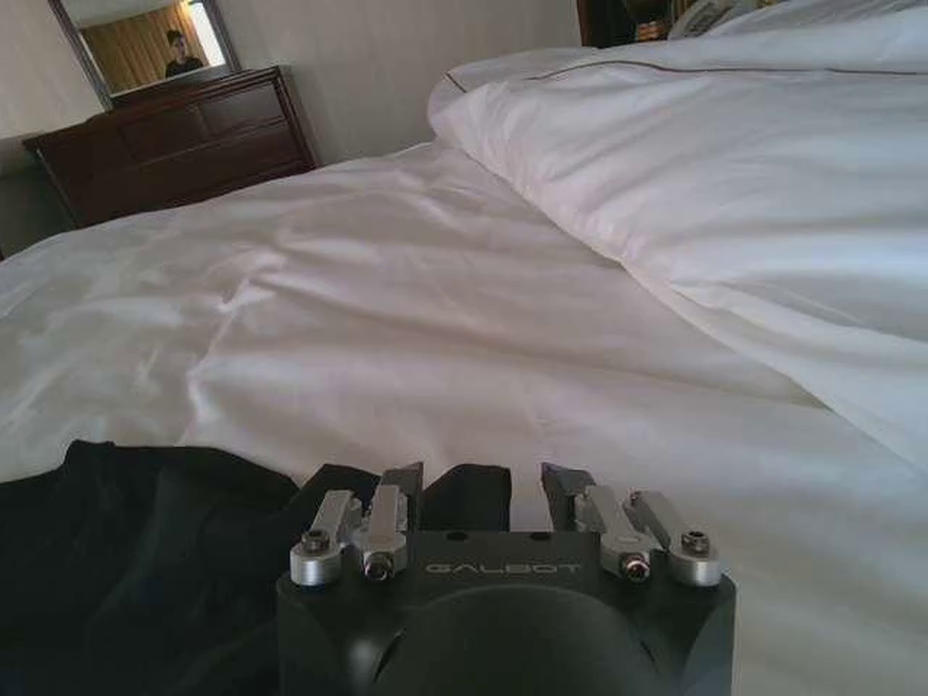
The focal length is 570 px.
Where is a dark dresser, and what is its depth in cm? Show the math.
Position in the image: (195, 144)
Edge pixels: (53, 182), (298, 114)
Size in pixels = sqrt((298 - 53)**2 + (182 - 114)**2) = 254 px
True size ~ 114.0 cm
Distance = focal length * true size / size in pixels = 570 * 114.0 / 254 = 255.8 cm
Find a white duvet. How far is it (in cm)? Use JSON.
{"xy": [384, 312], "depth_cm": 49.0}
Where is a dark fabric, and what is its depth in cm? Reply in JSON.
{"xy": [142, 554], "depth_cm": 30.0}
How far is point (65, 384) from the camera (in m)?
0.530
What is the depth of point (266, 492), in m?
0.330
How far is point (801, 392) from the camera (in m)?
0.269
